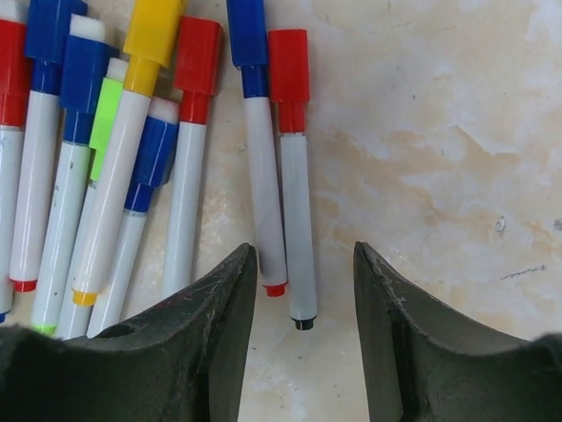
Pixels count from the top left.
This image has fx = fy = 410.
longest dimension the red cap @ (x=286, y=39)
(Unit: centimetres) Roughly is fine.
End to end, the red cap @ (x=286, y=39) spans about 3 centimetres.
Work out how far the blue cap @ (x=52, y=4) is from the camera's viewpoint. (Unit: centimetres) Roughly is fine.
The blue cap @ (x=52, y=4) is at a depth of 13 centimetres.
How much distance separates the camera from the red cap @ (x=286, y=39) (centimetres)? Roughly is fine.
Along the camera's viewing axis, the red cap @ (x=286, y=39) is 14 centimetres out.
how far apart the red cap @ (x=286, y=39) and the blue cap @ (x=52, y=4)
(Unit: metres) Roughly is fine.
The red cap @ (x=286, y=39) and the blue cap @ (x=52, y=4) are 0.08 metres apart.
